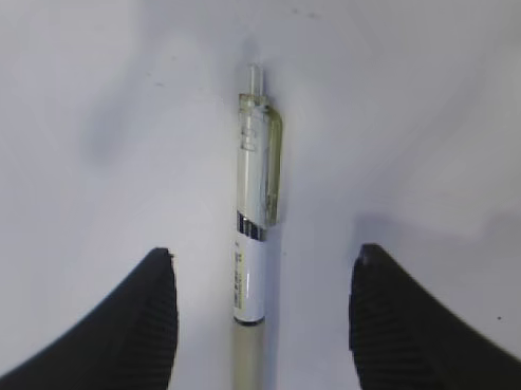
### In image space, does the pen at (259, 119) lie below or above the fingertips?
above

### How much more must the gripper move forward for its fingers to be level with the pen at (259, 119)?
7.0 cm

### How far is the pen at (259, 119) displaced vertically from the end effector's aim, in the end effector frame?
0.9 cm up

